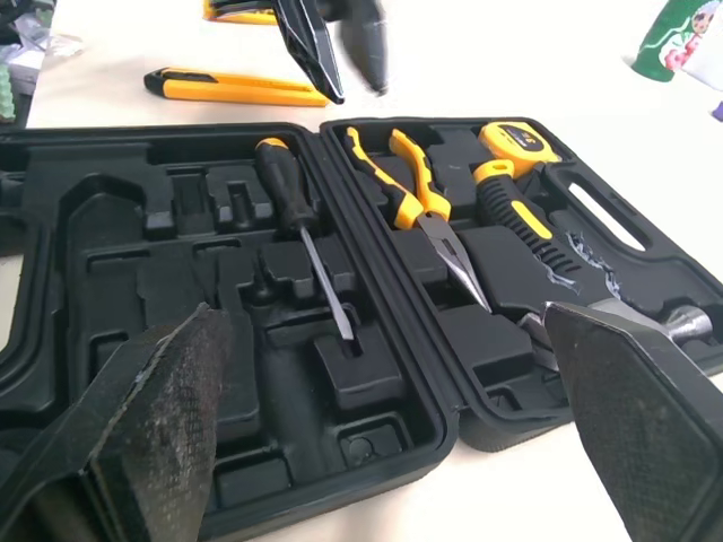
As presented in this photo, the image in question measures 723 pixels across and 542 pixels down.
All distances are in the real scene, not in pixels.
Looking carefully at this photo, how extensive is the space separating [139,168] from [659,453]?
0.862ft

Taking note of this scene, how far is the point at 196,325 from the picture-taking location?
83mm

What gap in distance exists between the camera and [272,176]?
25.5 cm

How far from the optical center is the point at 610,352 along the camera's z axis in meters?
0.07

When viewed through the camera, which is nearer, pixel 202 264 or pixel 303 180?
pixel 202 264

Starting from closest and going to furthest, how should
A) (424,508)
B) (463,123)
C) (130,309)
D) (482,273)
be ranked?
(424,508)
(130,309)
(482,273)
(463,123)

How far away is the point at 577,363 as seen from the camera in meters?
0.09

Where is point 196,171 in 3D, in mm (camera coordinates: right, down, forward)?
(-103, -63, 274)

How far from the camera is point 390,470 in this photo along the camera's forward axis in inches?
5.76

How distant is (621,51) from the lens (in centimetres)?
63.7

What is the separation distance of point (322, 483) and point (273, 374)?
0.05 meters

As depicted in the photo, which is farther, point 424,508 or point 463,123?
point 463,123

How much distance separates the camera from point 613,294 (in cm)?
23.2

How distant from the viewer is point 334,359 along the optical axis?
183mm

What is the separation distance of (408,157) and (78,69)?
0.28 meters

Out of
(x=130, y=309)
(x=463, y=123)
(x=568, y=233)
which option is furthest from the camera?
(x=463, y=123)

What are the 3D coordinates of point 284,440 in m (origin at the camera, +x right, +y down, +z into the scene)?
(-0.029, 0.063, 0.165)

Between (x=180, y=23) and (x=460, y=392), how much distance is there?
47.0cm

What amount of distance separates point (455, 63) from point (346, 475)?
0.48 metres

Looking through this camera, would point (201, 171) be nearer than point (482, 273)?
No

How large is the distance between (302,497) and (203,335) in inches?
3.08

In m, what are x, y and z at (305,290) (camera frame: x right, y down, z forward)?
(-0.027, 0.008, 0.209)

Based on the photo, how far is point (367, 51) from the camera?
21.5 centimetres
